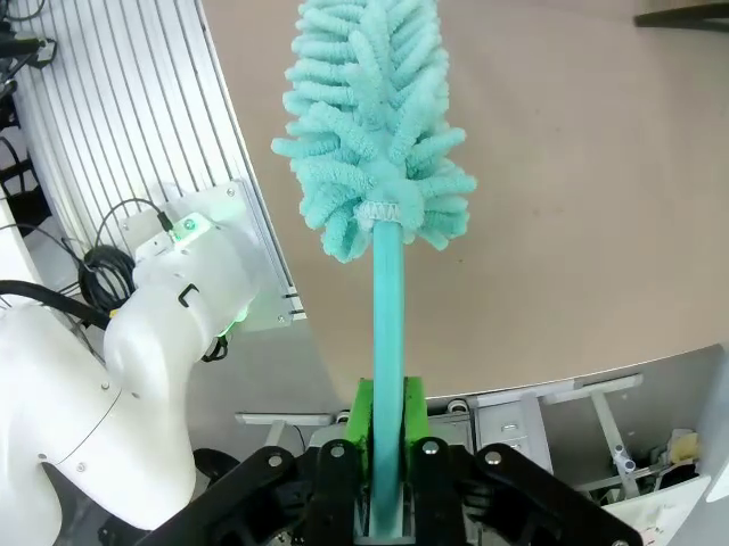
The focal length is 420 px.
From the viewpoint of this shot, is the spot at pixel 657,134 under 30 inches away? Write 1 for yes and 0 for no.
1
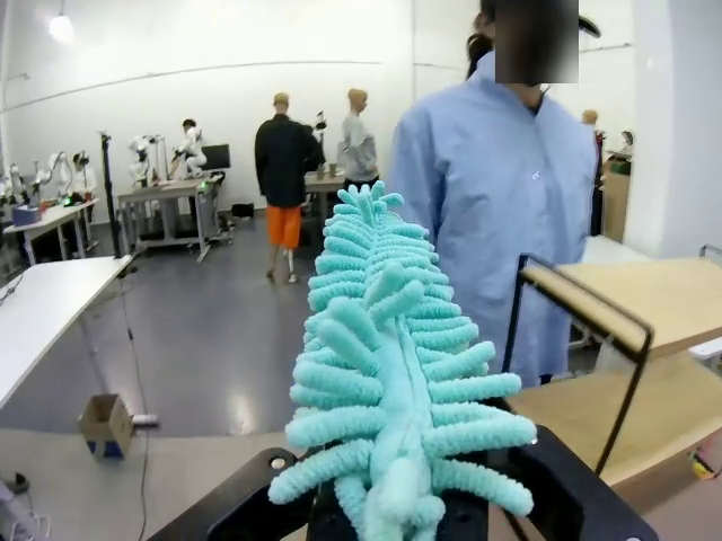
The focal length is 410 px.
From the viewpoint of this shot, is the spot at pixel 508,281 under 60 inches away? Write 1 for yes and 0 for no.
1
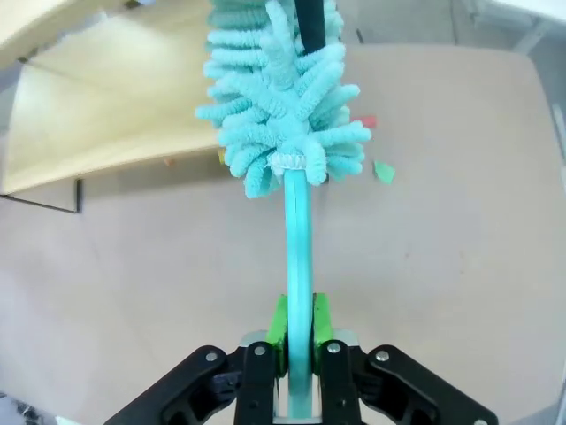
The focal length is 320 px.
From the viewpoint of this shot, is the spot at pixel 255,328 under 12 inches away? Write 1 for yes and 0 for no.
0
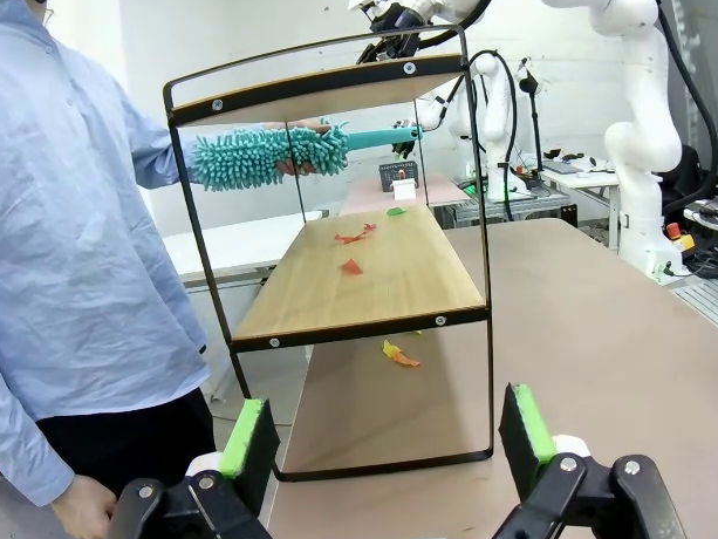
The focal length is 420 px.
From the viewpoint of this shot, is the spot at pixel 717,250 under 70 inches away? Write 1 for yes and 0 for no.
1
